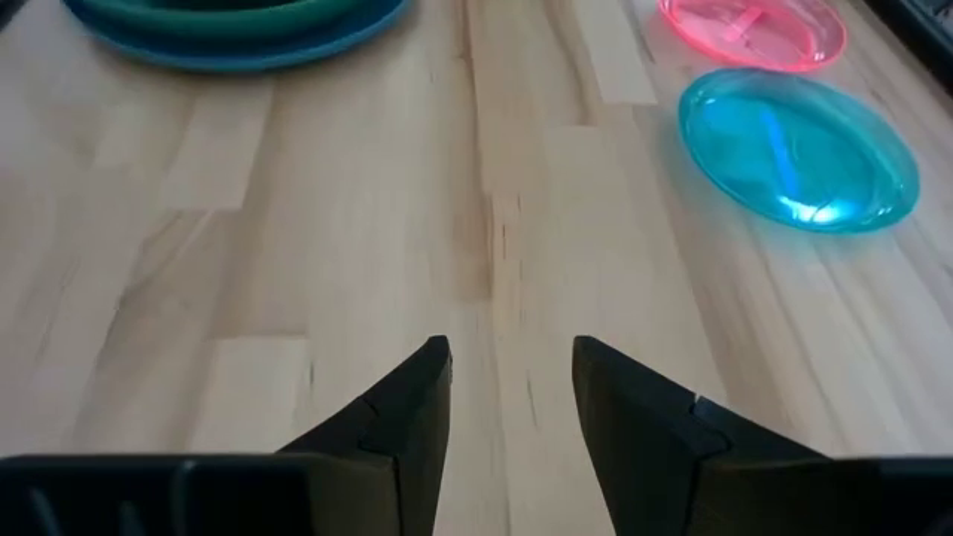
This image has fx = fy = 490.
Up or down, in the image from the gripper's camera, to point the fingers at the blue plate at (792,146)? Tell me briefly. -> Up in the wrist-cam view.
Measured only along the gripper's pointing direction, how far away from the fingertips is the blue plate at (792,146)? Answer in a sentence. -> It's 9.9 inches.
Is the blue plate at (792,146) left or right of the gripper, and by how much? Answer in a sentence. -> It comes to 8.4 inches to the right.
